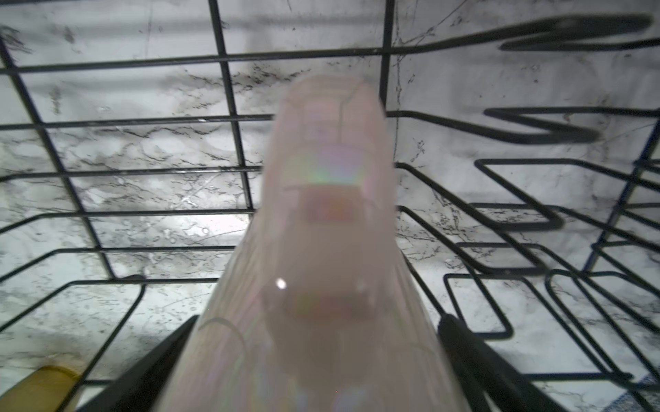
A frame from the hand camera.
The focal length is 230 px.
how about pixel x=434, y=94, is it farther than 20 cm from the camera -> no
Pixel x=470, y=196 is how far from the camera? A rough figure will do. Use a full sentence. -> The range from the camera to pixel x=470, y=196 is 16 cm.
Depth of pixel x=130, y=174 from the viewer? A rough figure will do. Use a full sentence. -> Pixel x=130, y=174 has a depth from the camera of 16 cm.
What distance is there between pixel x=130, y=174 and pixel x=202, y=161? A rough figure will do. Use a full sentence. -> The vector from pixel x=130, y=174 to pixel x=202, y=161 has a length of 5 cm.
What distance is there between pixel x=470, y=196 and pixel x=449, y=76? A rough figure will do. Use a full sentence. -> The real-world distance between pixel x=470, y=196 and pixel x=449, y=76 is approximately 8 cm.
